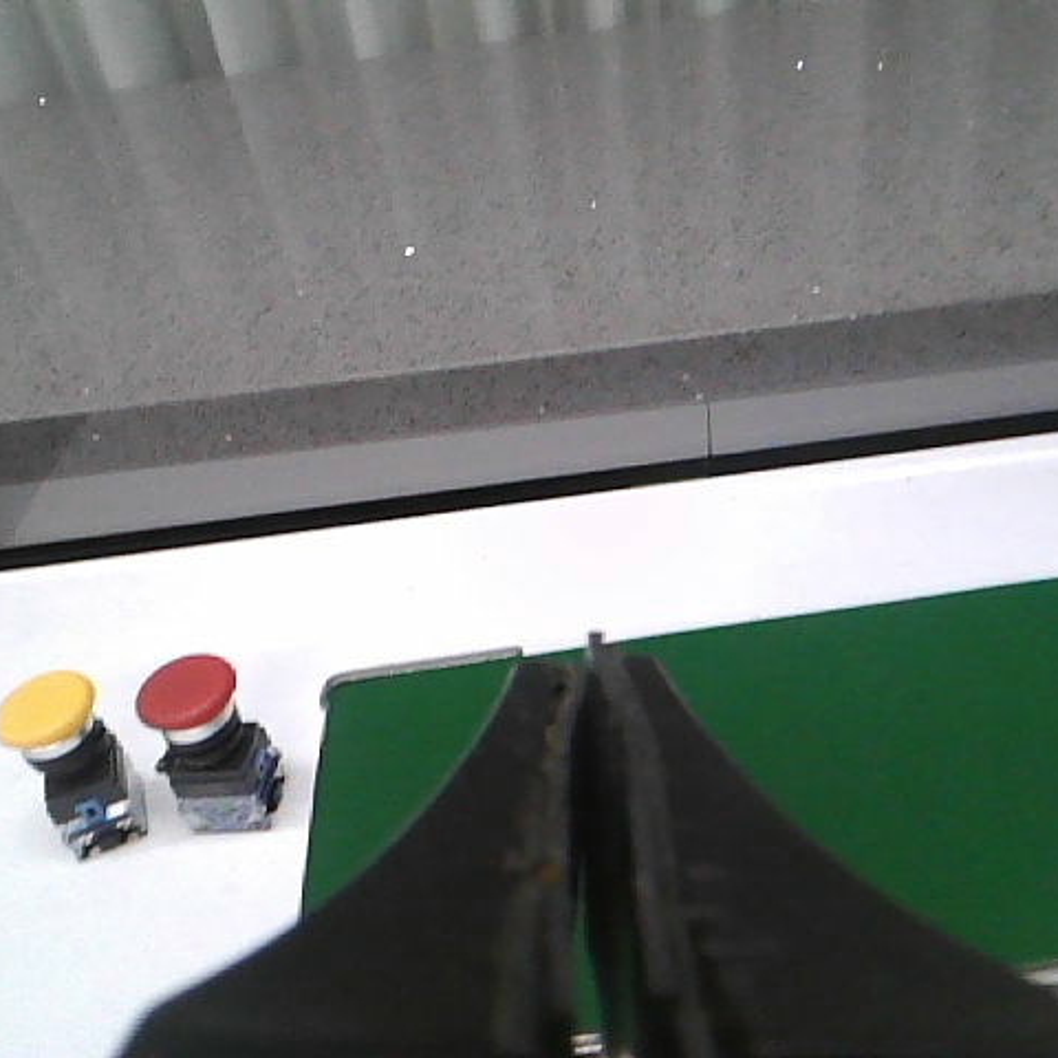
- Check whether the width of the red button at (x=184, y=695) is under 80 millimetres.
- yes
- Estimate the distance from the camera to the yellow button at (x=45, y=710).
- 425 millimetres
- Need depth of the red button at (x=184, y=695) from the camera.
- 424 millimetres
